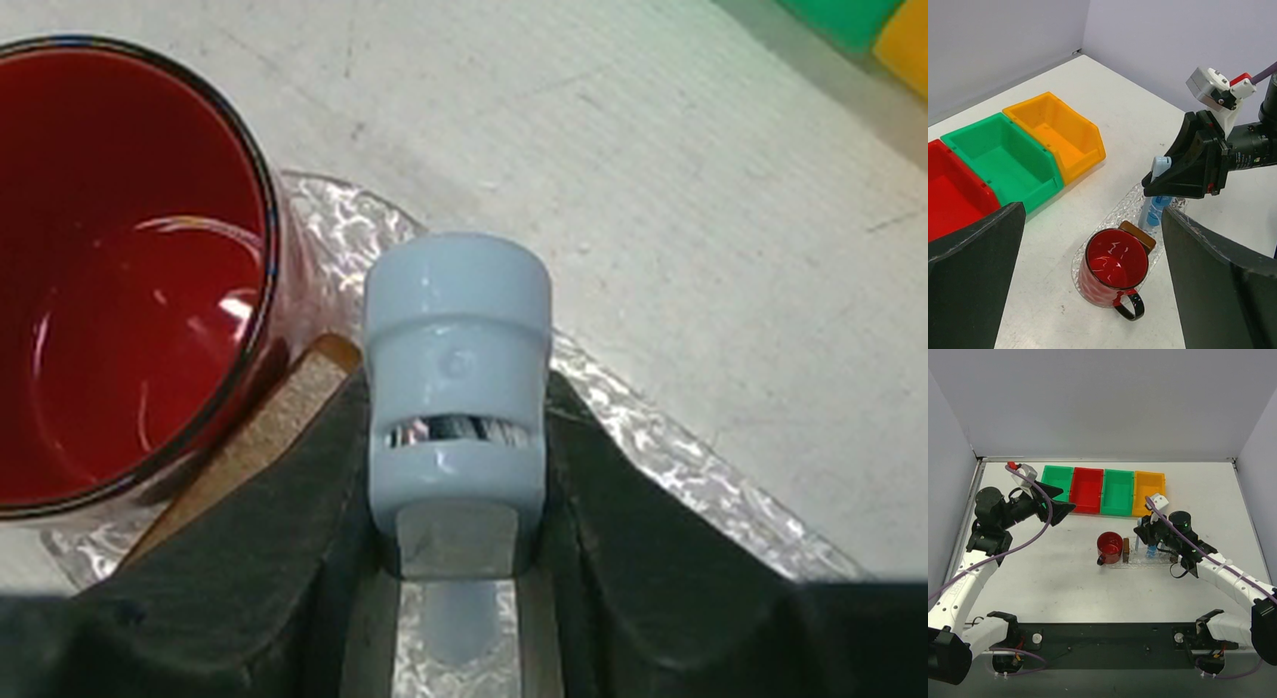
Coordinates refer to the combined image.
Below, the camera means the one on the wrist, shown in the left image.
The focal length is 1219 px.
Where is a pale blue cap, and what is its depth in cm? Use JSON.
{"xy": [451, 353], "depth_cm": 8.9}
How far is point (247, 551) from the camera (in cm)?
8.7
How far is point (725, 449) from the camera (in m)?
0.276
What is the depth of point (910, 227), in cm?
28.8
